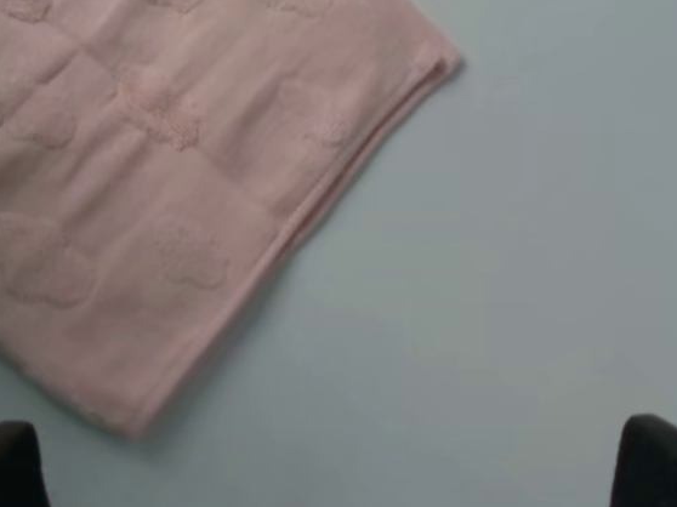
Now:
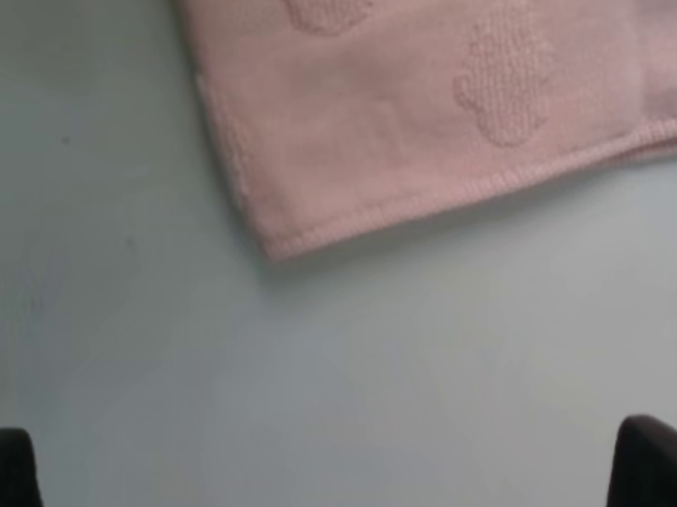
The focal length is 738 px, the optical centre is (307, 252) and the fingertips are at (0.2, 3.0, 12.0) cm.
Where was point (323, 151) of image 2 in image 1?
[122, 358]
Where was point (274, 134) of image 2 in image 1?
[87, 370]
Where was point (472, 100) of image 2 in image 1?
[182, 277]
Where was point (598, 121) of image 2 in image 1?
[256, 240]
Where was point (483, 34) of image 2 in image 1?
[162, 243]
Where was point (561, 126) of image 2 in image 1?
[238, 256]
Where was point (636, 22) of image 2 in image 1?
[236, 184]
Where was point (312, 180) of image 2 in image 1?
[126, 377]
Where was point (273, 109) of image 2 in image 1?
[78, 357]
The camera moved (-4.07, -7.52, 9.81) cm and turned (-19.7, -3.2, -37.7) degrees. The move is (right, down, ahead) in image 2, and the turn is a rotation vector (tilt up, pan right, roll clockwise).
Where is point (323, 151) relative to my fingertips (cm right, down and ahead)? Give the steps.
In image 1: (122, 358)
Lens distortion: small
With the camera's turn undone = (122, 358) rotated by (19.7, 3.2, 37.7) degrees = (213, -7)
Disparity in y = -7 - 151 = -158 px
Pixels from centre = -7 - 252 = -259 px
Depth = (focal length * move down - pixels from centre * move ahead) / disparity = (738 * (-7.52) - (-259) * 9.81) / (-158) = (-5549.76 - (-2540.79)) / (-158) = -3008.97 / (-158) = 19.0 cm
Right of the camera = (x - centre x) * depth / focal length = (323 - 307) * 19.0 / 738 = 0.4 cm
Down from the camera = (y - centre y) * depth / focal length = (151 - 252) * 19.0 / 738 = -2.6 cm
From the fingertips = (right, down, depth) - fingertips = (0.4, -2.6, 19.0) - (0.2, 3.0, 12.0) = (0.2, -5.6, 7.0) cm
Would closing now pinch that exact spot? no
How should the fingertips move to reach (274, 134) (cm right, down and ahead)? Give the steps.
In image 1: (87, 370)
Lens distortion: small
With the camera's turn undone = (87, 370) rotated by (19.7, 3.2, 37.7) degrees = (178, -19)
Disparity in y = -19 - 134 = -153 px
Pixels from centre = -19 - 252 = -271 px
Depth = (focal length * move down - pixels from centre * move ahead) / disparity = (738 * (-7.52) - (-271) * 9.81) / (-153) = (-5549.76 - (-2658.51)) / (-153) = -2891.25 / (-153) = 18.9 cm
Right of the camera = (x - centre x) * depth / focal length = (274 - 307) * 18.9 / 738 = -0.8 cm
Down from the camera = (y - centre y) * depth / focal length = (134 - 252) * 18.9 / 738 = -3.0 cm
From the fingertips = (right, down, depth) - fingertips = (-0.8, -3.0, 18.9) - (0.2, 3.0, 12.0) = (-1.0, -6.0, 6.9) cm
Would closing now pinch that exact spot? no
